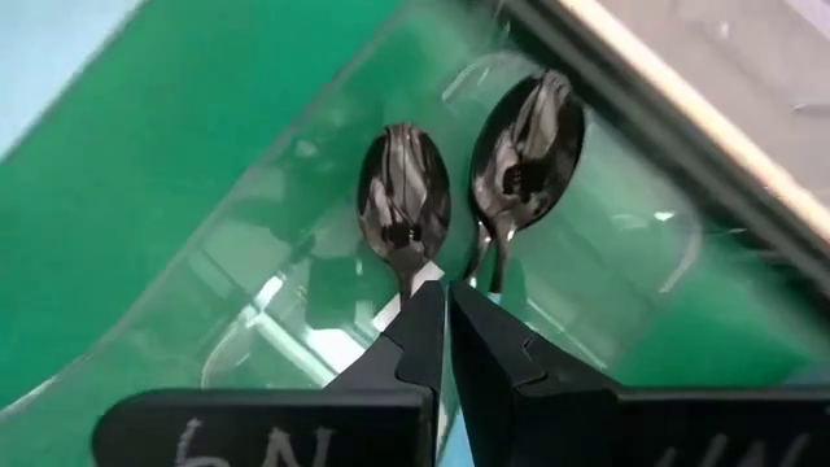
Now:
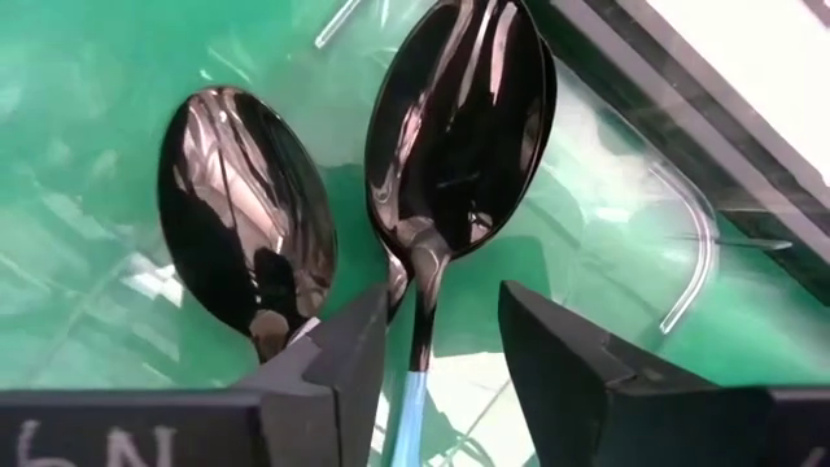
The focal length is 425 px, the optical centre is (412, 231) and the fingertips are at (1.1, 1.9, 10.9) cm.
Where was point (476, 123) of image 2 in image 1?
[539, 151]
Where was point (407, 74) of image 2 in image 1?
[498, 121]
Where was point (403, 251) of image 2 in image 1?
[488, 218]
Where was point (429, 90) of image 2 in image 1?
[513, 132]
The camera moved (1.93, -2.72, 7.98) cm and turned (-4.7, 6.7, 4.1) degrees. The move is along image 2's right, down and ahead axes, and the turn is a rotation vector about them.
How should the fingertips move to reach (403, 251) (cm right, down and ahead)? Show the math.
In image 1: (488, 218)
Lens distortion: small
Without the rotation = (488, 218) rotated by (4.7, -6.7, -4.1) degrees = (436, 180)
Disparity in y = 180 - 251 = -71 px
Pixels from centre = 180 - 231 = -51 px
Depth = (focal length * move down - pixels from centre * move ahead) / disparity = (425 * (-2.72) - (-51) * 7.98) / (-71) = (-1156 - (-406.98)) / (-71) = -749.02 / (-71) = 10.5 cm
Right of the camera = (x - centre x) * depth / focal length = (403 - 412) * 10.5 / 425 = -0.2 cm
Down from the camera = (y - centre y) * depth / focal length = (251 - 231) * 10.5 / 425 = 0.5 cm
From the fingertips = (right, down, depth) - fingertips = (-0.2, 0.5, 10.5) - (1.1, 1.9, 10.9) = (-1.3, -1.4, -0.4) cm
Would closing now pinch that exact spot? maybe
